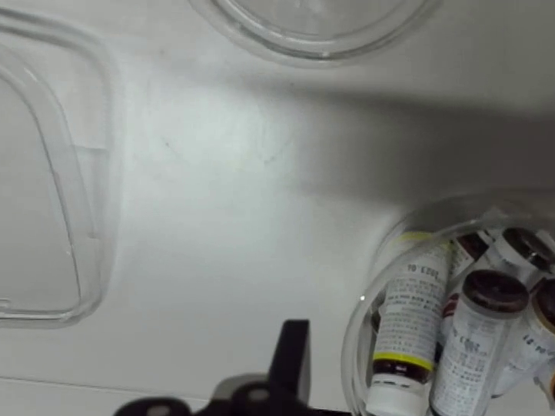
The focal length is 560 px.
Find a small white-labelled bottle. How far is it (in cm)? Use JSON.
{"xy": [405, 344], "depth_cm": 22.0}
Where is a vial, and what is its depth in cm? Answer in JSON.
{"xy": [494, 291], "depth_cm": 20.7}
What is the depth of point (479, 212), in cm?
26.3
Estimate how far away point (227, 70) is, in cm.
23.9
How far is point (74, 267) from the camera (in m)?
0.276
